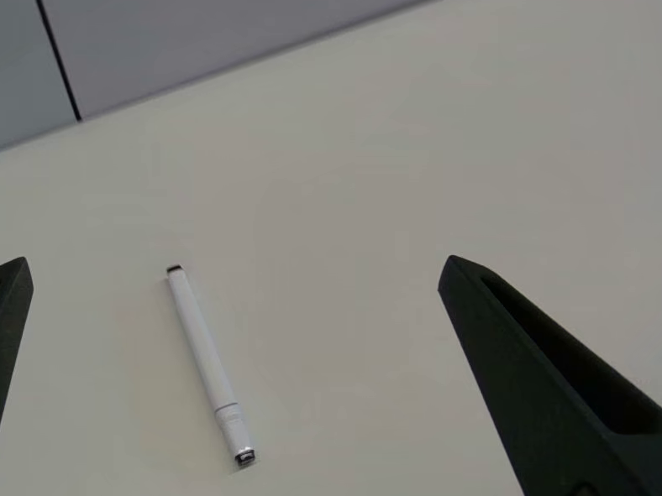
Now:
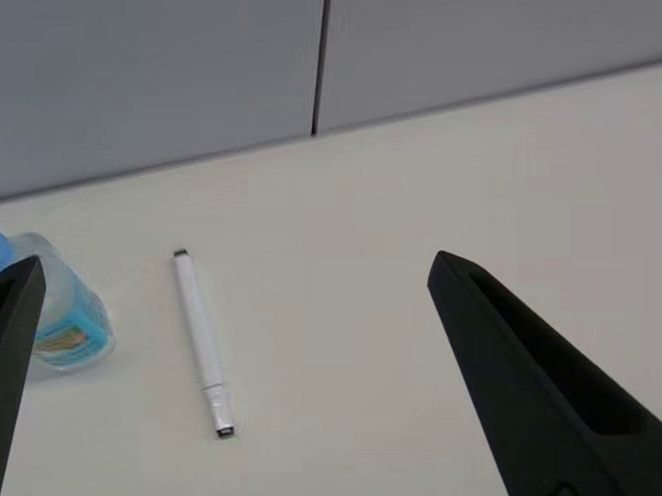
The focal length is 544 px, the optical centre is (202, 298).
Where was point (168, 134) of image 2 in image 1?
out of view
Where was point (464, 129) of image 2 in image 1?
[214, 94]
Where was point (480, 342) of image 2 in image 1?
on the gripper
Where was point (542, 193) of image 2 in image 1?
[286, 131]
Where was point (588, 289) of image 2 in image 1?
[336, 199]
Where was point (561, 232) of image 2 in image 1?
[306, 158]
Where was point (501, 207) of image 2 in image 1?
[253, 148]
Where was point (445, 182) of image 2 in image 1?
[202, 138]
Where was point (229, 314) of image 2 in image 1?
hidden
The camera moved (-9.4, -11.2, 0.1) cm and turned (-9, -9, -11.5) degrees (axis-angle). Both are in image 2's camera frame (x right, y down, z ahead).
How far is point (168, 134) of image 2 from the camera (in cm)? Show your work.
Same point in image 1: out of view, so can't triangulate
Depth by eye ≈ 47.1 cm
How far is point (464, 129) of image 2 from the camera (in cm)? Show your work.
Same point in image 1: (214, 94)
Lens distortion: small
Without the rotation = (214, 94) rotated by (9, 9, 11.5) degrees = (358, 0)
Parallax in y = 0 − 129 = -129 px
Pixels from centre = 0 − 298 = -298 px
Depth = (focal length × move down − pixels from centre × move ahead) ÷ parallax = (544 × (-11.2) − (-298) × 0.1) ÷ (-129) = (-6092.8 − (-29.8)) ÷ (-129) = -6063 ÷ (-129) = 47.0 cm
